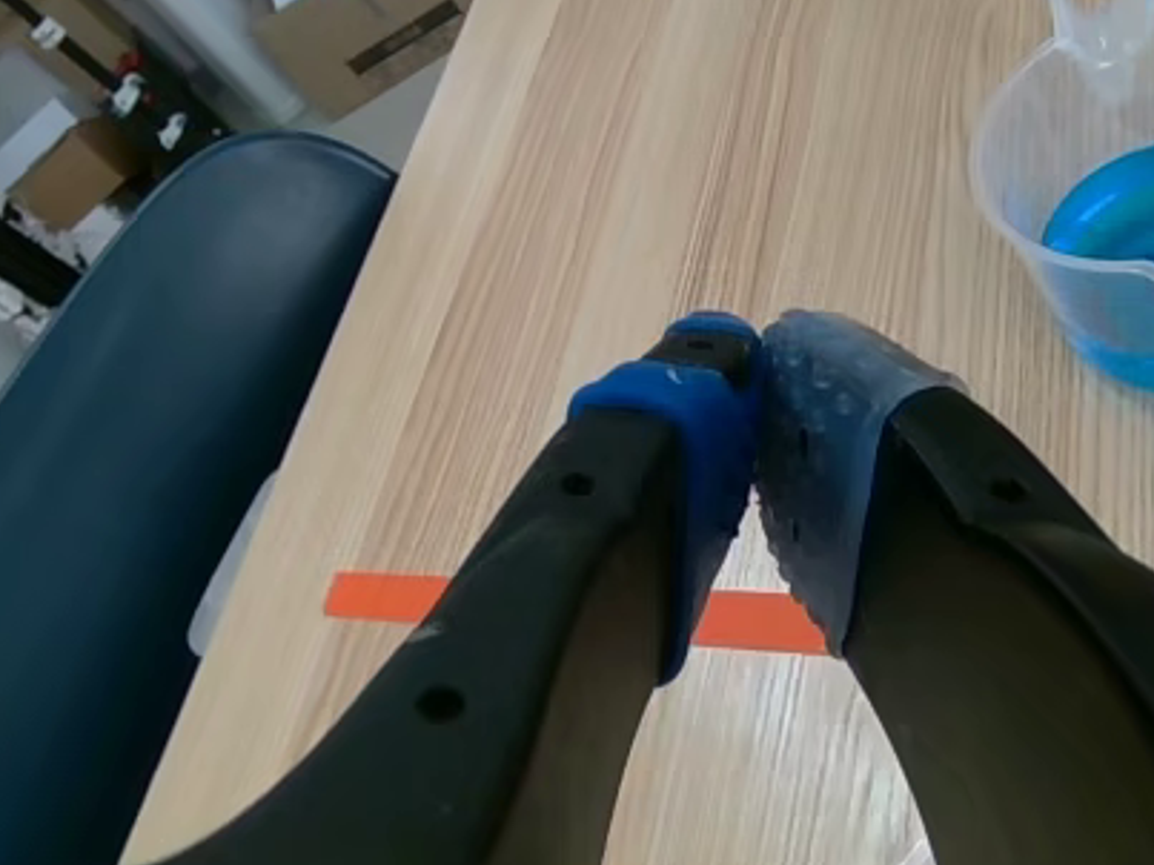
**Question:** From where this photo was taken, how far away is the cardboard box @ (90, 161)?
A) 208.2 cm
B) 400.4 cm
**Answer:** A

